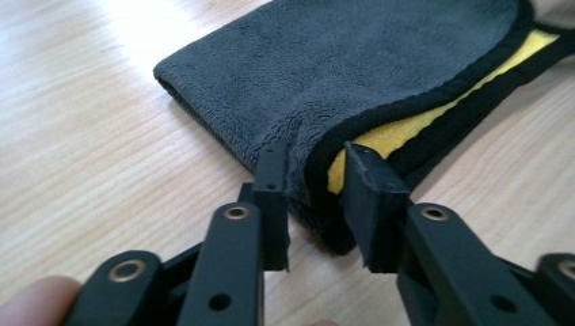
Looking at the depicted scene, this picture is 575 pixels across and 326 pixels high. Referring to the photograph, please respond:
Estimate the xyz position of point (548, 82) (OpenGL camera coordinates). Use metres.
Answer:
(0.149, 0.045, -0.165)

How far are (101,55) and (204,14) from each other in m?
0.087

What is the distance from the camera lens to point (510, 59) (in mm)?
164

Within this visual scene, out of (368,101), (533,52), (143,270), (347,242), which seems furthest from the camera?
(533,52)

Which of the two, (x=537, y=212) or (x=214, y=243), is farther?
(x=537, y=212)

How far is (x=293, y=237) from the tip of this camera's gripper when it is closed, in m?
0.024

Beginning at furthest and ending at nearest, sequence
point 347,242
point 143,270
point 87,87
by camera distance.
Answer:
point 87,87 → point 347,242 → point 143,270

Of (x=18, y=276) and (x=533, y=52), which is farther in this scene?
(x=533, y=52)

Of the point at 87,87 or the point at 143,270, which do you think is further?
the point at 87,87

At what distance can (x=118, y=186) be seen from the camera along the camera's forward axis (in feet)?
0.491

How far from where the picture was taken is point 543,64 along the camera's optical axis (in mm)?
162

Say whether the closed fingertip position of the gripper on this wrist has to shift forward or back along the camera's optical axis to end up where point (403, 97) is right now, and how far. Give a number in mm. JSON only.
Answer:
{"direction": "forward", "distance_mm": 26}

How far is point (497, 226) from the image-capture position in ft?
0.396

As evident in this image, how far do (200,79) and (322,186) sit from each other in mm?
97

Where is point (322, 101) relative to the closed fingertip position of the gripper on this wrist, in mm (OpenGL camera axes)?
(6, 35, -23)

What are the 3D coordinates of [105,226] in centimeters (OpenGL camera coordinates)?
(-8.5, -3.0, -13.7)

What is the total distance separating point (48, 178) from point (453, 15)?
0.265 m

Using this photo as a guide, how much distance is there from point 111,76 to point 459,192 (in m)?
0.226

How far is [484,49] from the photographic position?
17.0cm

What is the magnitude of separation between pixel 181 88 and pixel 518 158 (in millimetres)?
172

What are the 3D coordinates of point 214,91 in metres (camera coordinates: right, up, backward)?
(-0.038, 0.037, -0.155)

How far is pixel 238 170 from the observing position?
0.149 metres

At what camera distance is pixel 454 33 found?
18.2cm

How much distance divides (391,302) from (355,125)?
6.7 cm

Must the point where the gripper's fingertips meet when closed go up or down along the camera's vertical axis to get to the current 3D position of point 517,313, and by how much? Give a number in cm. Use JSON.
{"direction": "down", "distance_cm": 1.6}

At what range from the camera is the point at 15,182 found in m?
0.157

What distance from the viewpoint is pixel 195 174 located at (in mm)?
150
